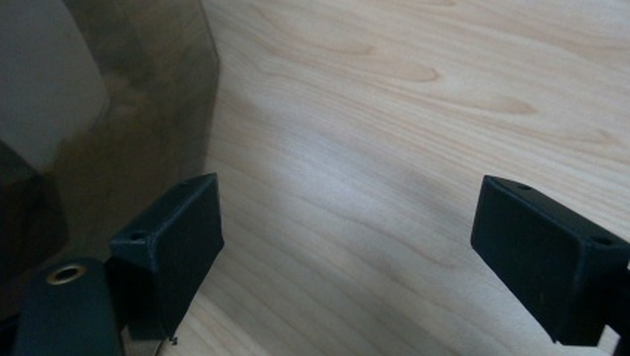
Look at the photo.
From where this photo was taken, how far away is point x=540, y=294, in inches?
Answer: 2.9in
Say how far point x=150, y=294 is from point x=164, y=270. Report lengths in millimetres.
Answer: 5mm
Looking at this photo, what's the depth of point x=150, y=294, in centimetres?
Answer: 6.6cm
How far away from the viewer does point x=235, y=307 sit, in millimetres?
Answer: 133mm
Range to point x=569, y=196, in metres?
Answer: 0.141m
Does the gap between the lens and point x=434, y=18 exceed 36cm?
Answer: no
